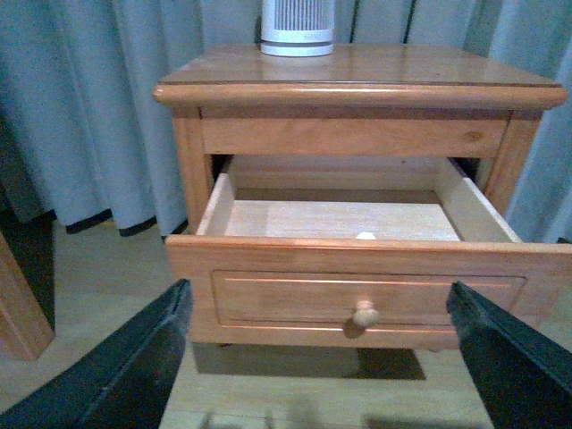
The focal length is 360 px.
Seen from the camera, the spot at [124, 155] lies at a depth of 86.4 centimeters.
From the viewpoint of this photo, the spot at [78, 340] is 69.2 centimeters away.
Seen from the camera, of the spot at [332, 416] and the spot at [426, 337] the further one is the spot at [332, 416].
The spot at [45, 130] sits 81.5 centimeters from the camera.
Along the camera's viewing axis, the spot at [203, 197] is 50.7 centimeters out.
The depth at the spot at [290, 307] is 36.5 centimeters.
The spot at [426, 337] and the spot at [290, 307] are 15.2 centimeters apart.
